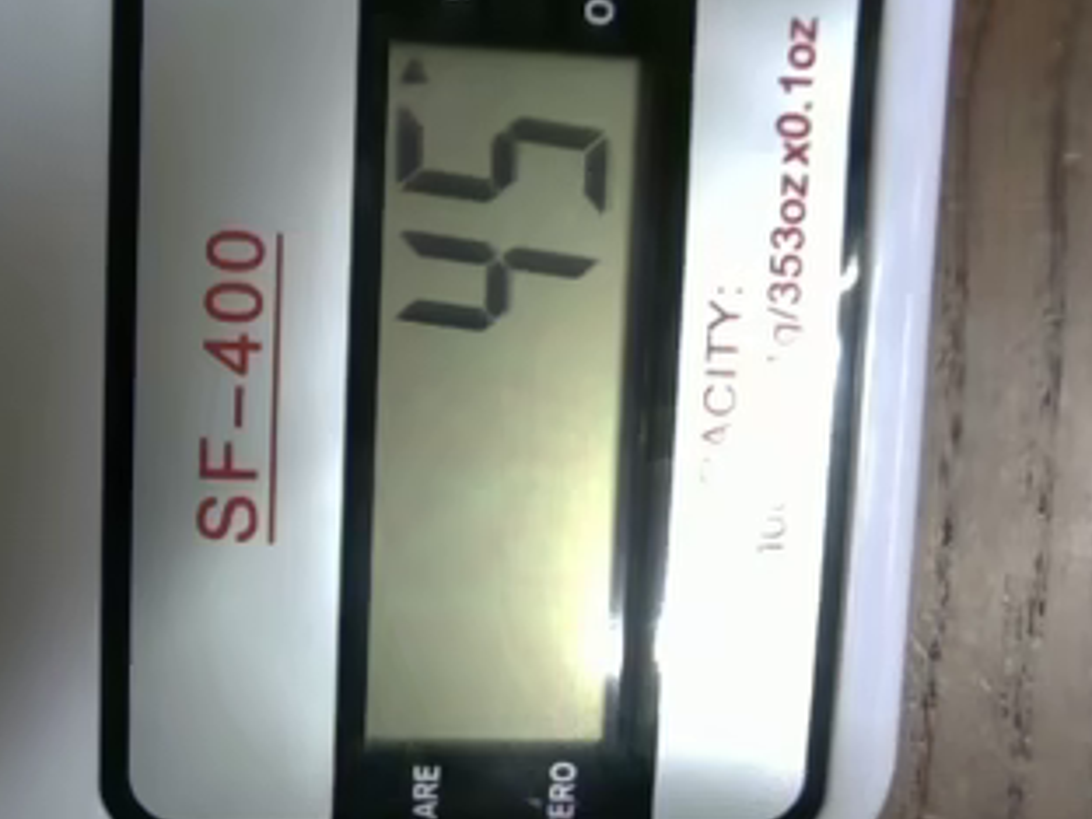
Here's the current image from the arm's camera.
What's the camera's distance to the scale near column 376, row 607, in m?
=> 0.088 m.
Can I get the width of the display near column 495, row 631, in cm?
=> 1.9 cm.
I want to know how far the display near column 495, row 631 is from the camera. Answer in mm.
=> 88 mm.
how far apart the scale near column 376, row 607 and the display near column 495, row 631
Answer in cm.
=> 0.9 cm.
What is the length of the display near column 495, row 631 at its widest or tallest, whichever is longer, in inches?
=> 2.1 in.
